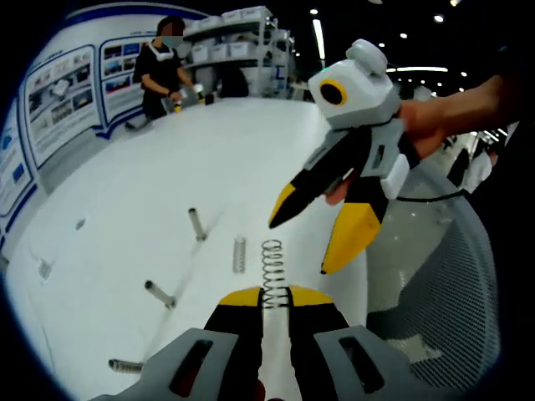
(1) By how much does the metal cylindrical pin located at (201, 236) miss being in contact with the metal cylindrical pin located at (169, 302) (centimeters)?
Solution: approx. 9.6 cm
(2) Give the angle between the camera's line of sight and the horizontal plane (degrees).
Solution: approx. 40°
